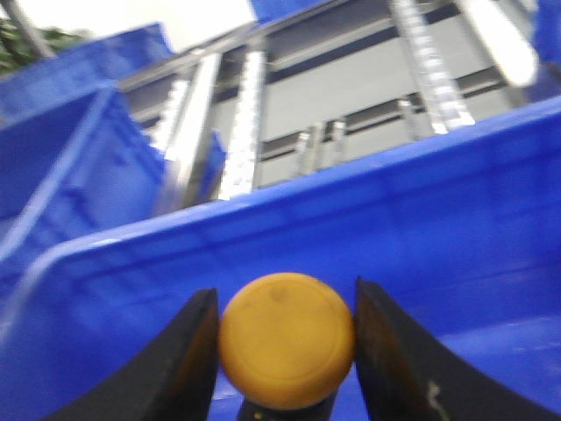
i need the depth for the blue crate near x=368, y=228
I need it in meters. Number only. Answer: 0.309
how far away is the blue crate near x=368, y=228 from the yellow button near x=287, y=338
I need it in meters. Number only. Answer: 0.212
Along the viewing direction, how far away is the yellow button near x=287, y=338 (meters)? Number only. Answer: 0.106
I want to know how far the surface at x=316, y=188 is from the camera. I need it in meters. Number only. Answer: 0.282
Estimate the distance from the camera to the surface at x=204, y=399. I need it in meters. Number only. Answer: 0.096
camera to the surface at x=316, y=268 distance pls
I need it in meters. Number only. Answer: 0.343
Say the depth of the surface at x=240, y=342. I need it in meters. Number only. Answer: 0.106
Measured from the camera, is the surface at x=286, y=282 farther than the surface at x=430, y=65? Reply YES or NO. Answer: NO
